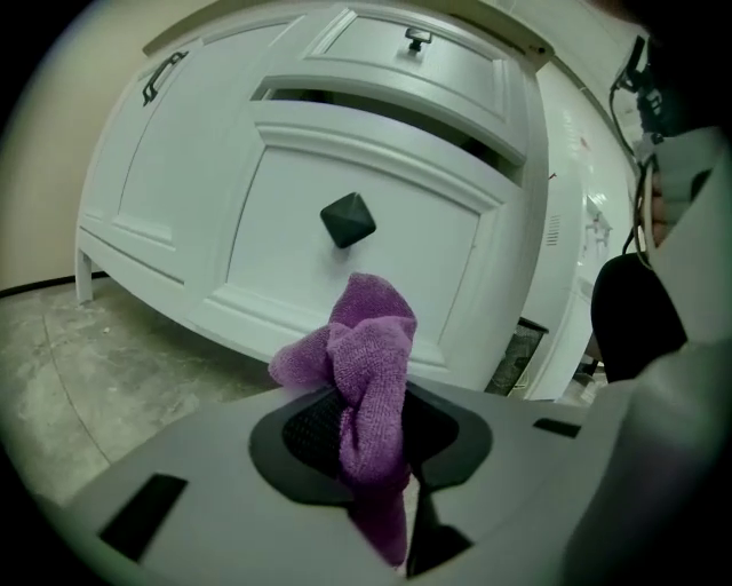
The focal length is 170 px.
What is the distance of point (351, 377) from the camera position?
76 millimetres

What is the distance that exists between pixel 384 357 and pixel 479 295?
0.12 meters

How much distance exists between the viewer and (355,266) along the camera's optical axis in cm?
13.3

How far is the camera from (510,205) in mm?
123

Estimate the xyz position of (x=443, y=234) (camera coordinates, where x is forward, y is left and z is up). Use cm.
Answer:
(13.2, -6.3, 4.8)

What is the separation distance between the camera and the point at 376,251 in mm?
132

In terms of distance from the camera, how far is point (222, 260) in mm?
122

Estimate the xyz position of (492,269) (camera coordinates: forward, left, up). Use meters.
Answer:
(0.135, -0.113, 0.020)

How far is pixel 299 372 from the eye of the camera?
0.09 meters

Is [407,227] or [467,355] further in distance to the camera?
[467,355]

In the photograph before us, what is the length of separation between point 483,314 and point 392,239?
10.8 cm

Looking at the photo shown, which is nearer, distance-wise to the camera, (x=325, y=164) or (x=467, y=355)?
(x=325, y=164)

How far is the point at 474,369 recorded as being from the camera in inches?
6.08

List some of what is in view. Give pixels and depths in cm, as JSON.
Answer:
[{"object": "black faceted knob", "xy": [345, 219], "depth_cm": 10.8}]

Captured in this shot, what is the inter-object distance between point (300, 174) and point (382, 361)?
0.471 ft

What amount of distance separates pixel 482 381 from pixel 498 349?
0.04m

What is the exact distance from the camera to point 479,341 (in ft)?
0.49

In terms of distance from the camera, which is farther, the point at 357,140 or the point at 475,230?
the point at 475,230
